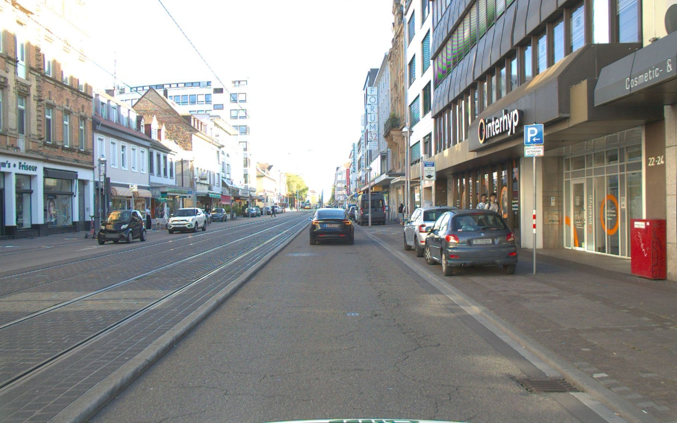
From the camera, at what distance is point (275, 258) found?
17.2m

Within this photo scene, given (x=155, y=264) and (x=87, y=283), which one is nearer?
(x=87, y=283)

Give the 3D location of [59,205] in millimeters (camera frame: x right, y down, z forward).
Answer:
(-18618, -158, 37258)

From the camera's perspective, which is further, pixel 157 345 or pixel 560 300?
pixel 560 300

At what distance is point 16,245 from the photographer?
26.7 metres

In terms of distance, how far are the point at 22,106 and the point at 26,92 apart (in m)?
0.79

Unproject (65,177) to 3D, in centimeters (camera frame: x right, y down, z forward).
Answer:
(-1731, -181, 3532)

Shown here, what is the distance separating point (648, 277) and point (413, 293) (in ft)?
15.9

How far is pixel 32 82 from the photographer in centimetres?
3151

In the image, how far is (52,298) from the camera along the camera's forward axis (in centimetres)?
953

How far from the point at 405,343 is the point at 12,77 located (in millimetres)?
30331

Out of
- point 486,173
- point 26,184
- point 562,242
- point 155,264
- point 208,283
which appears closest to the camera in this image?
point 208,283

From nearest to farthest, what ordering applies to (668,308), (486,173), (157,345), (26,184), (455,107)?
(157,345)
(668,308)
(486,173)
(455,107)
(26,184)

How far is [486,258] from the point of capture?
1236 centimetres

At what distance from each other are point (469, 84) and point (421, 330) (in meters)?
19.8

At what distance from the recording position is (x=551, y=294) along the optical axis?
9.77 m

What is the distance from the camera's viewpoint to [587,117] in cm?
1109

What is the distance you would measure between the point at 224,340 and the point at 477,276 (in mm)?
7248

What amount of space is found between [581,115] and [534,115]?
4.98 ft

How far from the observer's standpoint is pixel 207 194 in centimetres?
7095

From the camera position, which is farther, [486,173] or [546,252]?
[486,173]

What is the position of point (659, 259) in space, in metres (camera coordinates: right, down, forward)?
(6.12, 0.96, 11.03)

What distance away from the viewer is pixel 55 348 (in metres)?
6.06
